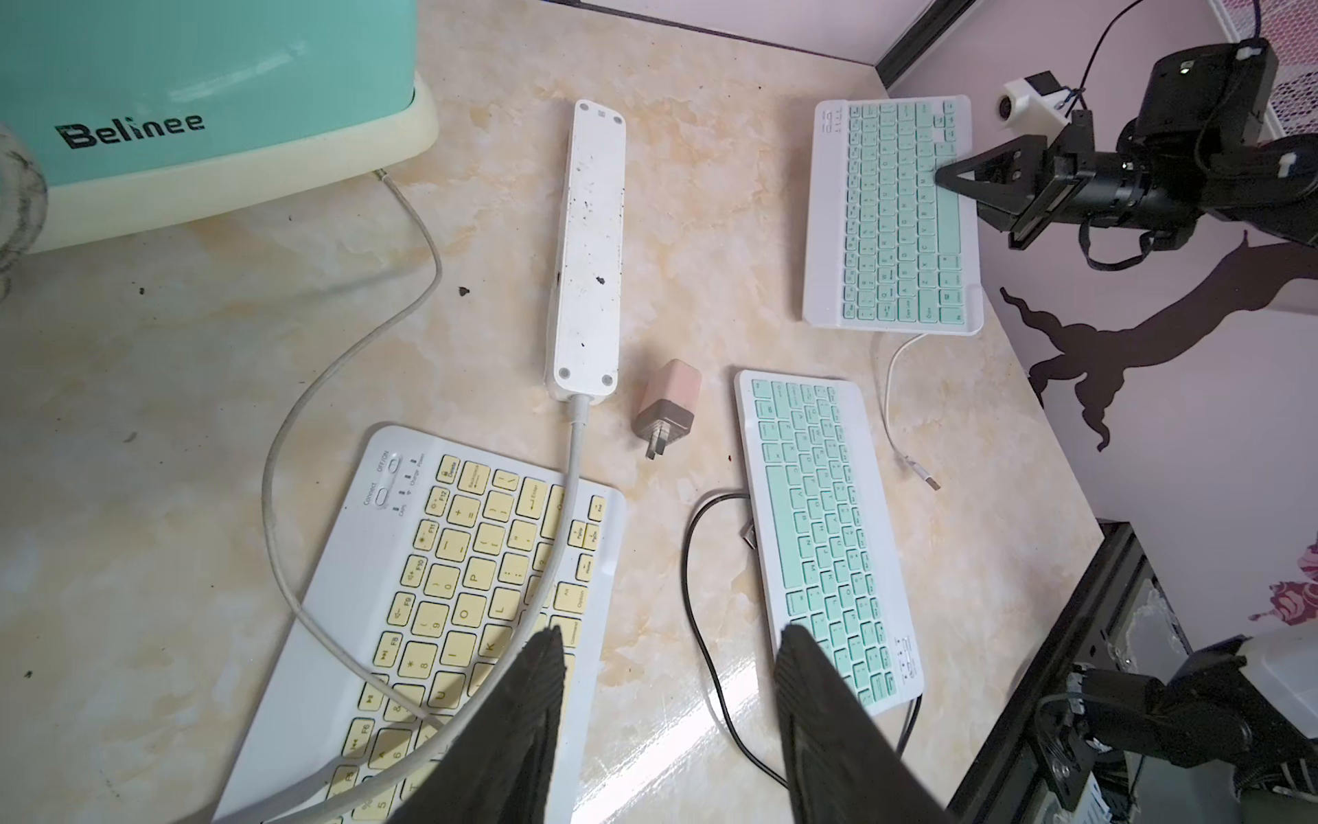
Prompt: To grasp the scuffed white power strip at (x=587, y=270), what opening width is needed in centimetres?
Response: 4.4

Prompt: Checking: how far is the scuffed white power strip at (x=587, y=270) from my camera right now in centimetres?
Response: 31.0

